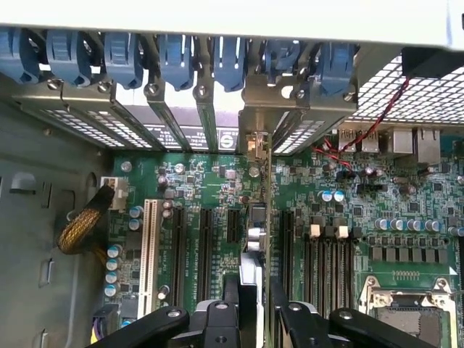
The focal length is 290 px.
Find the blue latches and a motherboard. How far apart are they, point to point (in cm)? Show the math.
Blue latches: pixel (232, 61), depth ≈ 10.6 cm
Motherboard: pixel (348, 188), depth ≈ 22.7 cm
Difference in the image plane ≈ 10.7 cm
Depth difference = 22.7 − 10.6 = 12.1 cm
Total distance = √(difference in the image plane² + depth difference²) = √(10.7² + 12.1²) = 16.2 cm
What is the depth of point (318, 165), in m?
0.23
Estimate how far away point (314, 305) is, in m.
0.21
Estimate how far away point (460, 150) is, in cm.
23.2
